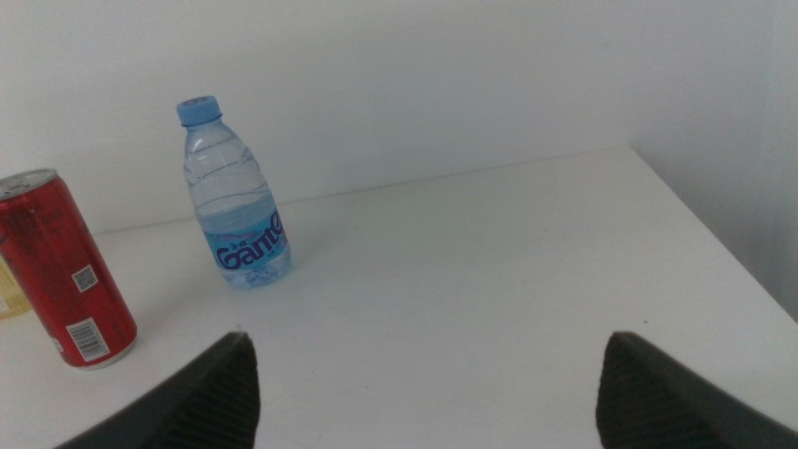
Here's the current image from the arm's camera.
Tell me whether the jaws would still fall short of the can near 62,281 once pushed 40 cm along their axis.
no
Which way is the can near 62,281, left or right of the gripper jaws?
I'm going with left.
